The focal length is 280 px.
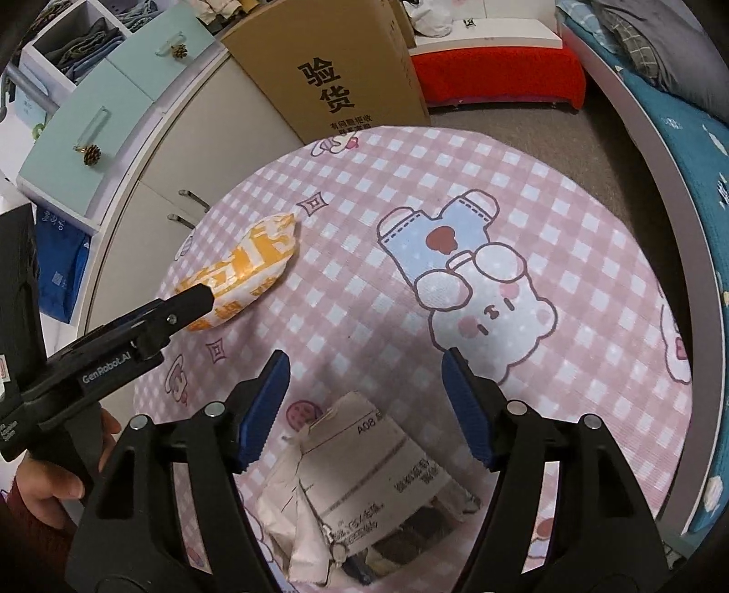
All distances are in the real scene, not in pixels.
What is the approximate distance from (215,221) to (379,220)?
0.681 feet

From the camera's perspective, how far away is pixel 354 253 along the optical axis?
7.95 inches

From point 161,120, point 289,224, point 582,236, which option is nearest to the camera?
point 582,236

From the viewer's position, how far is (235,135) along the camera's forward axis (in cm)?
68.7

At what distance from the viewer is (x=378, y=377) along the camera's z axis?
0.17 meters

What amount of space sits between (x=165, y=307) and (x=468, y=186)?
207mm

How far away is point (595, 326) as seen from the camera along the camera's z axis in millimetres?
124

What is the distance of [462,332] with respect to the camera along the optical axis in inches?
6.14

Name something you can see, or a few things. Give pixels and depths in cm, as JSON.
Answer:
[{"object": "crumpled paper bag", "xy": [365, 479], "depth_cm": 13.1}]

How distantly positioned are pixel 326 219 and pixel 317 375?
0.12 meters

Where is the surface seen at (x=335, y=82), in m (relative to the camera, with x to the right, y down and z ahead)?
(-0.097, -0.609, 0.702)

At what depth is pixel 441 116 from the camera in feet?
3.75

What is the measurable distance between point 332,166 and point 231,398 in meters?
0.22

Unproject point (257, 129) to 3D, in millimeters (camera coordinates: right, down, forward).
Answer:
(-357, -494, 770)

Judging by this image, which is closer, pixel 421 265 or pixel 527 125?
pixel 421 265

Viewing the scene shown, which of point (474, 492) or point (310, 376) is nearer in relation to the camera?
point (474, 492)

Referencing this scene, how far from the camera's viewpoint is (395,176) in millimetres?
212

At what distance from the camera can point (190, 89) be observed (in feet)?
1.72
